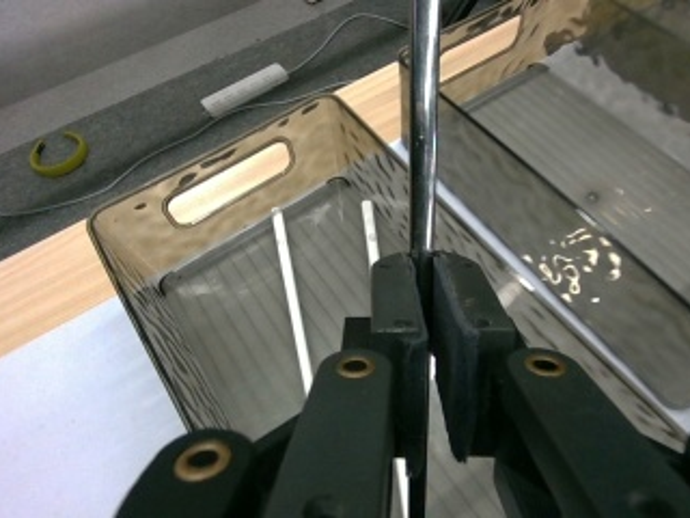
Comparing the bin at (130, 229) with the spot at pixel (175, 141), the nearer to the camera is the bin at (130, 229).
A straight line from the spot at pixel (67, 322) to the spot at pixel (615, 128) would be 40.8 cm long.
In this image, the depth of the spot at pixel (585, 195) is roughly 31.3 cm.
